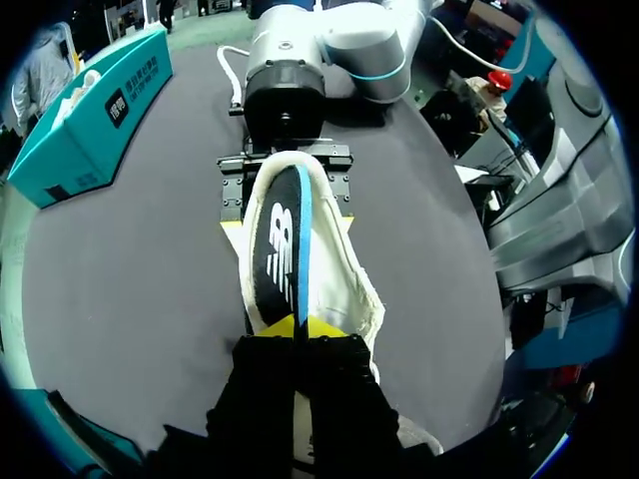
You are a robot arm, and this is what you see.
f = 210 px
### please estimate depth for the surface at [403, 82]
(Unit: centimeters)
23.8 cm

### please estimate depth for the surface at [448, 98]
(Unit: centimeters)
122.7 cm

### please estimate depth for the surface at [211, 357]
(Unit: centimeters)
17.2 cm

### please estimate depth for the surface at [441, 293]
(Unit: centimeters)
24.0 cm

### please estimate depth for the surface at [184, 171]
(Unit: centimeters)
23.9 cm

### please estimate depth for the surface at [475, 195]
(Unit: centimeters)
62.5 cm

